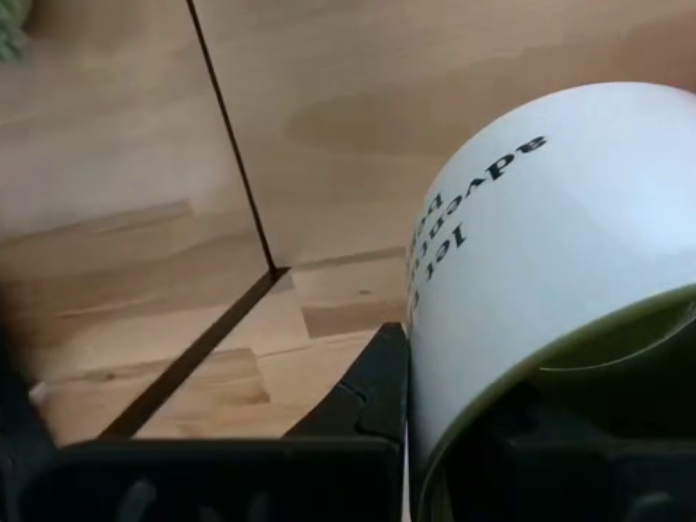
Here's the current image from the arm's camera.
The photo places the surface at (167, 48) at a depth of 0.25 metres.
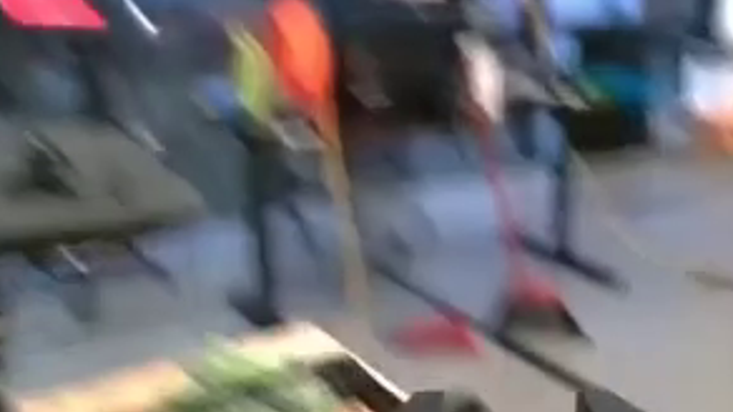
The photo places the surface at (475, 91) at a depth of 2.73 metres.
